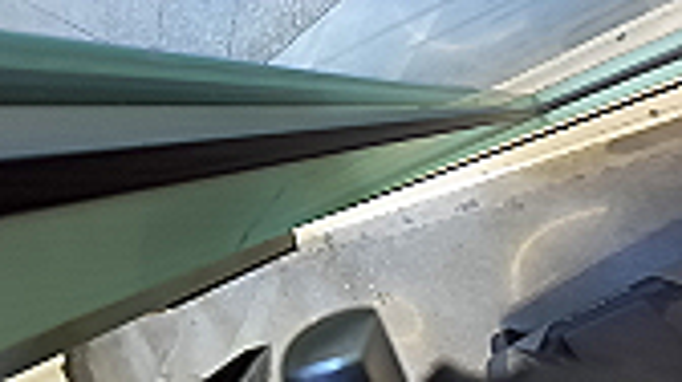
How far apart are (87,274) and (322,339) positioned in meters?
0.091

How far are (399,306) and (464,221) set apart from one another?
35.6 centimetres

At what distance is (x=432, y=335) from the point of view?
110.0 centimetres

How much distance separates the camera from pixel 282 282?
1438mm

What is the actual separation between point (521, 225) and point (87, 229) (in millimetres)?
976

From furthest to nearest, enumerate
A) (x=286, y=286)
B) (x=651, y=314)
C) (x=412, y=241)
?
1. (x=286, y=286)
2. (x=412, y=241)
3. (x=651, y=314)

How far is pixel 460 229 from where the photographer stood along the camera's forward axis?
1027mm

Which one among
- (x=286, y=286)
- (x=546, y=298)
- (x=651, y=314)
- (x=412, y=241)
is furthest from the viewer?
(x=286, y=286)

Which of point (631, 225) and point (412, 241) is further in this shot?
point (412, 241)

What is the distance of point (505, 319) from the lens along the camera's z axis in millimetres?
1025

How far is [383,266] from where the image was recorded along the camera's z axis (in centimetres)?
121.0

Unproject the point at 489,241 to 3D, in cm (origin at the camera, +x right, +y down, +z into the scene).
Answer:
(40.0, 13.6, 98.4)

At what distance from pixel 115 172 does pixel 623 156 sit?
0.987 meters

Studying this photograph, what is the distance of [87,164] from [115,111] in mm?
29

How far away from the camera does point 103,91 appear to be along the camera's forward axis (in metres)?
0.136

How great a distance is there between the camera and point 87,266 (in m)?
0.134

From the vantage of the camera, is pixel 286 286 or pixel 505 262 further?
pixel 286 286

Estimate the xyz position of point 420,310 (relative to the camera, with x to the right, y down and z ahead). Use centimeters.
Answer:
(24.3, 36.3, 111.2)

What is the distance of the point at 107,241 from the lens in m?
0.136

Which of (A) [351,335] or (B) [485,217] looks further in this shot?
(B) [485,217]

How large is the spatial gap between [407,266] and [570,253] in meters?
0.432

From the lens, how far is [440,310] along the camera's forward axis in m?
1.075

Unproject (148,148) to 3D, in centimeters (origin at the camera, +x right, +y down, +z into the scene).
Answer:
(-6.9, -1.5, 13.1)
